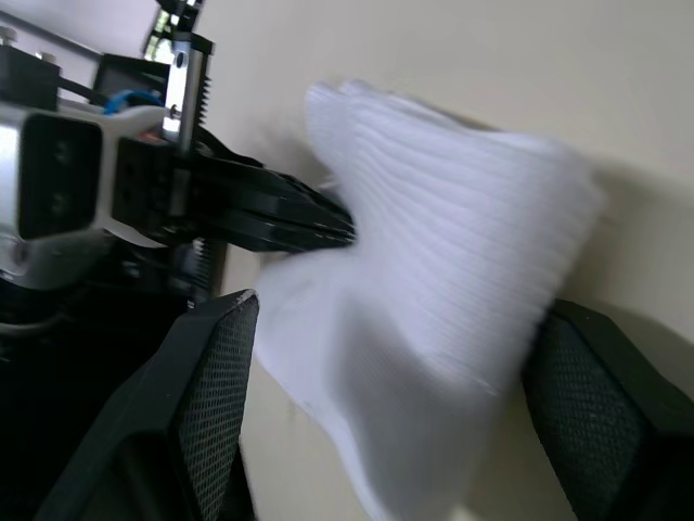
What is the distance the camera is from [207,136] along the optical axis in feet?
0.619

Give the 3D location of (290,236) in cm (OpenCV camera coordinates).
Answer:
(-2.1, -0.9, 16.0)

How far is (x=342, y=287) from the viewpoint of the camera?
0.140m

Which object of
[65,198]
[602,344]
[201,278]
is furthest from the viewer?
[201,278]

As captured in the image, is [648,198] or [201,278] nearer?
[648,198]

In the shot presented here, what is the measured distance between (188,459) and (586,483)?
6.2 cm

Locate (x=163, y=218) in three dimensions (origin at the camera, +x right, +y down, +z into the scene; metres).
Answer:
(-0.075, -0.016, 0.173)

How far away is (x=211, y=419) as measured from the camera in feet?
0.230

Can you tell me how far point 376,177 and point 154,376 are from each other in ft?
0.274

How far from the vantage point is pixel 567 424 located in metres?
0.073

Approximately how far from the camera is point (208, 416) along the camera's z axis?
2.69 inches

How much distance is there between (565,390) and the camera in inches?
2.93

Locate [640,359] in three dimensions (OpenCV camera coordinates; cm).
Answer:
(4.8, 1.6, 6.8)

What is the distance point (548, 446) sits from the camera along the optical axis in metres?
0.077

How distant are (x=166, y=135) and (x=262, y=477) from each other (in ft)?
0.485

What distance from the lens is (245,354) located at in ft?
0.300

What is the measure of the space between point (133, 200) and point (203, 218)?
0.028 meters

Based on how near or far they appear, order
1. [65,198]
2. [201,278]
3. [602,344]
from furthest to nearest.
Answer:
1. [201,278]
2. [65,198]
3. [602,344]

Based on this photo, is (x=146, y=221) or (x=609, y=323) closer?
(x=609, y=323)

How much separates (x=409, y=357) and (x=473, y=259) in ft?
0.087

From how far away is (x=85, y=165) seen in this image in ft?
0.489

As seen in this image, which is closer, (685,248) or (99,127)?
(685,248)

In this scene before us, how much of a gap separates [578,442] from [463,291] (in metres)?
0.031
